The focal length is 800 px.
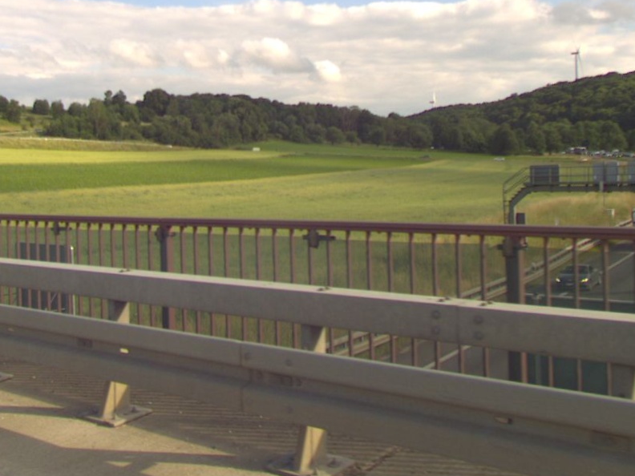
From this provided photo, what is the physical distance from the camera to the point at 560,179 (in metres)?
52.8

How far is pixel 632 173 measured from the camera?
167ft

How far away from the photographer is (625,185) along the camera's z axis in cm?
5012

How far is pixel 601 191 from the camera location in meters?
50.7

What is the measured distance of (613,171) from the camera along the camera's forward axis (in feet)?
168

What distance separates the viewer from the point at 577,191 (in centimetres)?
5153

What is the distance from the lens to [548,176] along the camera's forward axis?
2087 inches

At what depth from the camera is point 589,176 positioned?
5170cm

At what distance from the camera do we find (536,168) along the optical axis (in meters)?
53.3
